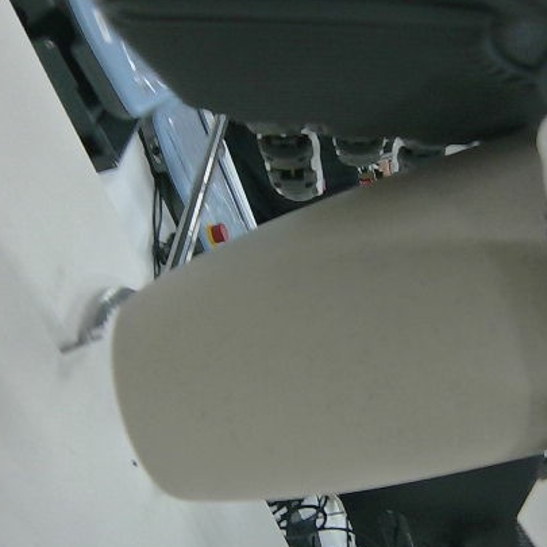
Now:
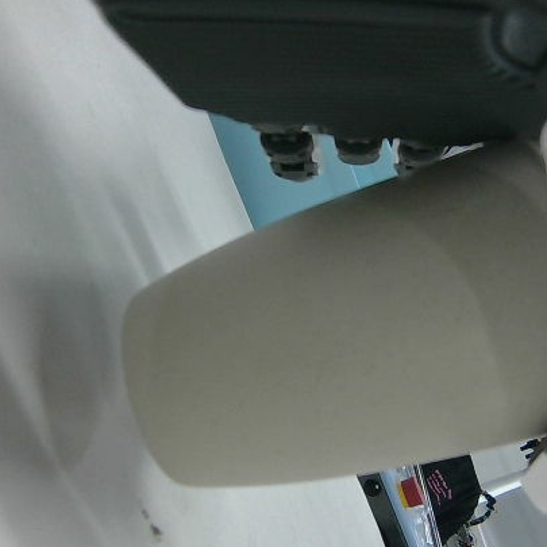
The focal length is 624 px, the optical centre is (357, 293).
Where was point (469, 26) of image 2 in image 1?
on the gripper
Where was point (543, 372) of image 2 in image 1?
moved
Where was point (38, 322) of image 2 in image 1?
out of view
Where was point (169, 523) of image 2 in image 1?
out of view
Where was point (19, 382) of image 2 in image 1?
out of view
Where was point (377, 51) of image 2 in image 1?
on the gripper
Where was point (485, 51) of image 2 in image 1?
on the gripper
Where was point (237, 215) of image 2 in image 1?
out of view
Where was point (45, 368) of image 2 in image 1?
out of view
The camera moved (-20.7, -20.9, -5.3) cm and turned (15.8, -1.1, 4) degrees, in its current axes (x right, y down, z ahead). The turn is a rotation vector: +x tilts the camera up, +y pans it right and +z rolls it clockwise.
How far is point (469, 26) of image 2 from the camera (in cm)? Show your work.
In image 1: it moves with the camera, so can't triangulate
Depth ≈ 7.2 cm
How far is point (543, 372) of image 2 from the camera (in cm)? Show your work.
In image 1: it moved, so can't triangulate
Depth ≈ 10.3 cm
